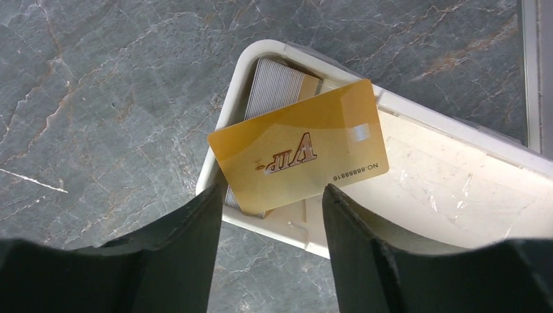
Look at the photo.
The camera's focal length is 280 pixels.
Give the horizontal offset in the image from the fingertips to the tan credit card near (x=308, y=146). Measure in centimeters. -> To be in line with the tan credit card near (x=308, y=146), the fingertips should slide 1.9 cm to the right.
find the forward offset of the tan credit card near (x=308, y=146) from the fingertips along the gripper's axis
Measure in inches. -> Along where the gripper points, the separation between its tips and the tan credit card near (x=308, y=146) is 0.6 in.
